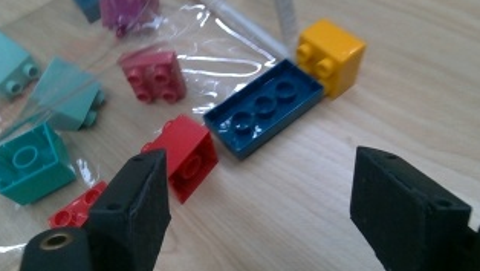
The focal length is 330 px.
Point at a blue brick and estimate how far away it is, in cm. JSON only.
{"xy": [257, 112], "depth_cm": 18.2}
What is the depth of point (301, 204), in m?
0.167
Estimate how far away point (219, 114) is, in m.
0.186
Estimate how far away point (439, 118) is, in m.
0.184
